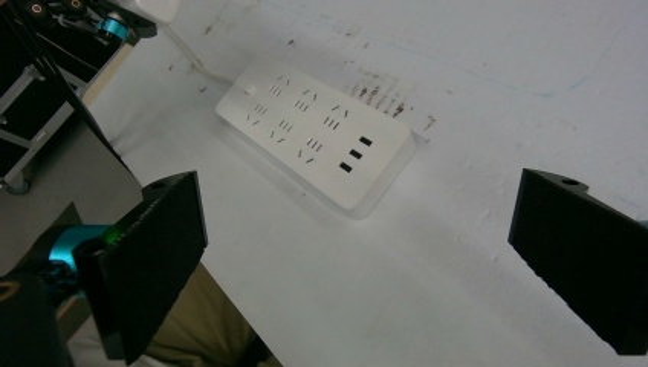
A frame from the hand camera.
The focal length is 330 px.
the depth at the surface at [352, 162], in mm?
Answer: Approximately 279 millimeters.
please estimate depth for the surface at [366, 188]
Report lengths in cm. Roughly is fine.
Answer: Approximately 26 centimeters.
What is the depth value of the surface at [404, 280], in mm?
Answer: Approximately 256 millimeters.
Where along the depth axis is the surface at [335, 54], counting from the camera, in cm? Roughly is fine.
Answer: Approximately 37 centimeters.
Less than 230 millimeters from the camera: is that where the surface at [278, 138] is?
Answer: No.
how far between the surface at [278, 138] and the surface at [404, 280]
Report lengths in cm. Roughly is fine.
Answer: Approximately 17 centimeters.
